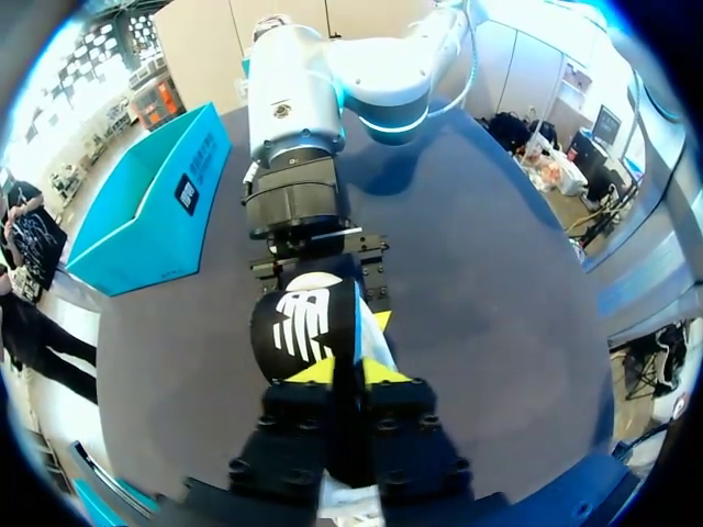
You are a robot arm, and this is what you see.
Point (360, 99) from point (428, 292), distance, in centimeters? Roughly 23.4 cm in a straight line.
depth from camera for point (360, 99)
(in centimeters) Approximately 19.6 cm.
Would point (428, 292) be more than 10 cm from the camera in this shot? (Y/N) Y
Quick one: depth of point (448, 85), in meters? 1.413 m or so.
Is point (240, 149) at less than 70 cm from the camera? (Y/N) Y
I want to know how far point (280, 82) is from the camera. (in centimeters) It's about 16.1 cm away.
